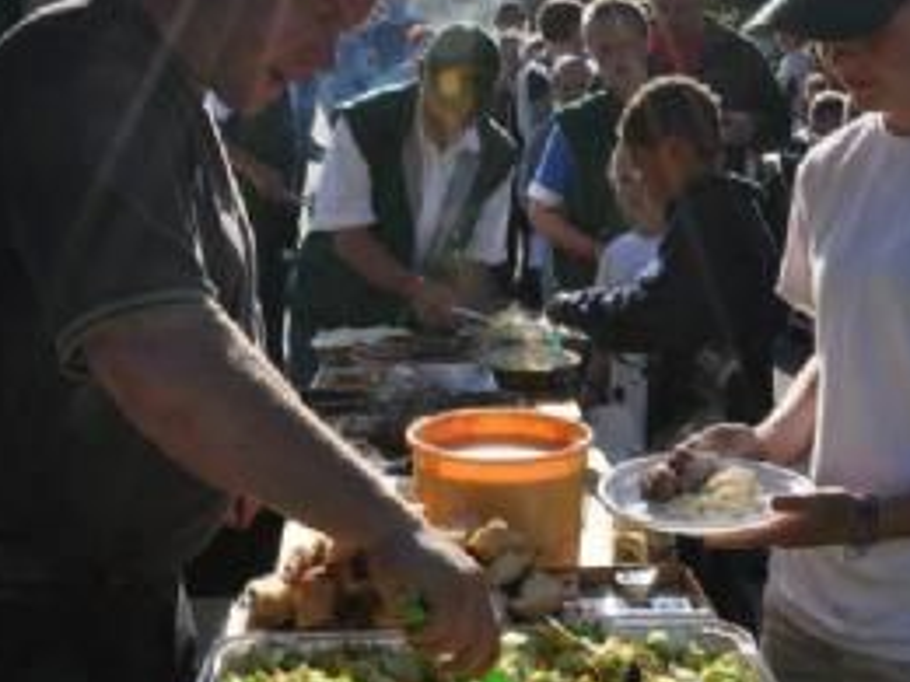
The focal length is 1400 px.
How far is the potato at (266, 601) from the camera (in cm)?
218.9
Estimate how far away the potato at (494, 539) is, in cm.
225.0
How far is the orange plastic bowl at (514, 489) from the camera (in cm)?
236.7
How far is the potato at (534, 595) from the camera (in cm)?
216.8
